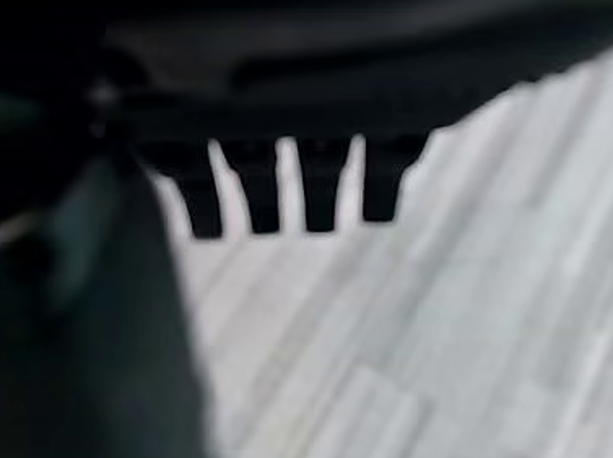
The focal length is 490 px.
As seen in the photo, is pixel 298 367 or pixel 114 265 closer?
pixel 114 265

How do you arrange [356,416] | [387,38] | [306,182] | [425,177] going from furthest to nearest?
[425,177], [356,416], [306,182], [387,38]

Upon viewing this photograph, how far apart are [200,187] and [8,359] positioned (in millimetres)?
53

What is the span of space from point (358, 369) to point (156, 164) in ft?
1.922

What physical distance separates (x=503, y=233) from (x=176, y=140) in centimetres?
70.8

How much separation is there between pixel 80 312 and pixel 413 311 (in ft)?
2.061

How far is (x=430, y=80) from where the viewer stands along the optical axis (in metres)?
0.060

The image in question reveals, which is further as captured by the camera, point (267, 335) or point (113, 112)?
point (267, 335)

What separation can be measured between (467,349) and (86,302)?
0.637 meters

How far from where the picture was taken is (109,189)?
71 millimetres

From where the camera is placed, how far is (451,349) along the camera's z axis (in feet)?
2.099

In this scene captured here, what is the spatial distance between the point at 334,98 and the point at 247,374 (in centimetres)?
62.0

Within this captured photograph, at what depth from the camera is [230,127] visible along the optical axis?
0.219 feet

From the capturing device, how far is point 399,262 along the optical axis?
27.30 inches

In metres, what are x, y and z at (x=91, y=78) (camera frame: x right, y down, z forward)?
(-0.024, -0.017, 0.056)

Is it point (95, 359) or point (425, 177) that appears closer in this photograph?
point (95, 359)

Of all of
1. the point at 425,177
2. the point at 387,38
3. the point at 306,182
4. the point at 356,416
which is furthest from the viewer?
the point at 425,177

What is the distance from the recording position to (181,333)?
0.293ft

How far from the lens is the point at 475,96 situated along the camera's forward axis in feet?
0.210

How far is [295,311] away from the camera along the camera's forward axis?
67.2cm

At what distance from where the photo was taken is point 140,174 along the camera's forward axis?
0.078 metres

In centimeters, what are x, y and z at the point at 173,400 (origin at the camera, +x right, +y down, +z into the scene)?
(-2.4, 3.1, 8.8)

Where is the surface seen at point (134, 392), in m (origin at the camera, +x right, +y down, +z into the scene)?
(-0.028, 0.026, 0.079)
